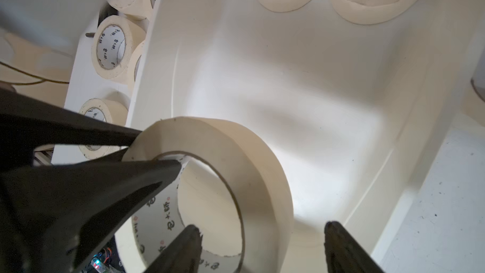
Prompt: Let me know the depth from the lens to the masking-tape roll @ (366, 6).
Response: 20.3 cm

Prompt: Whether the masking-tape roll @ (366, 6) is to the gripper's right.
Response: Yes

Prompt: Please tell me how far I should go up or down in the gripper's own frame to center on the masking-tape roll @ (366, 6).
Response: Up by 11.8 cm

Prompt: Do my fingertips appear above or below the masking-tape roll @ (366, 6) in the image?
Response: Below

